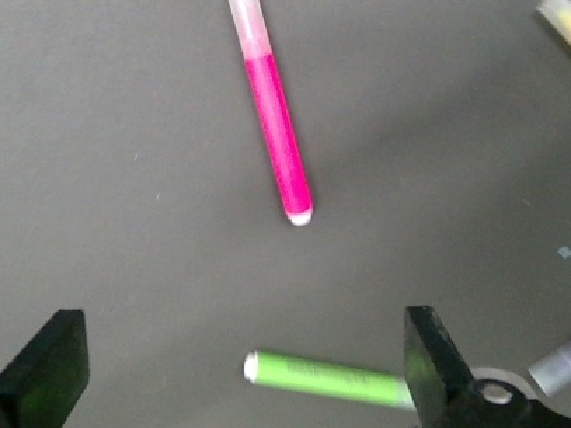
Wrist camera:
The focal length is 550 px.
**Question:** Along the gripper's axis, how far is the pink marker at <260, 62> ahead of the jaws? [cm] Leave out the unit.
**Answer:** 13.4

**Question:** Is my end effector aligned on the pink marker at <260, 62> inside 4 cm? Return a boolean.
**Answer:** false

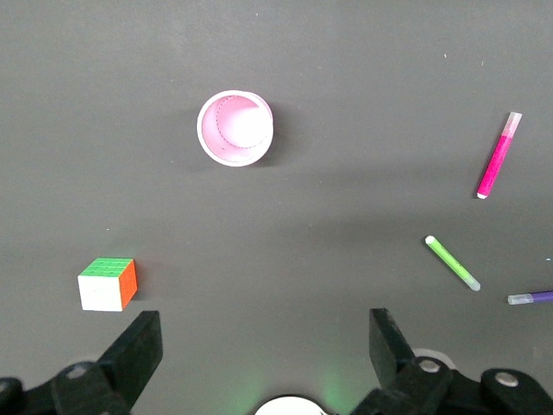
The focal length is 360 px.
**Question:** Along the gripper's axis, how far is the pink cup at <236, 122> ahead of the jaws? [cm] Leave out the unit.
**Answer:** 36.8

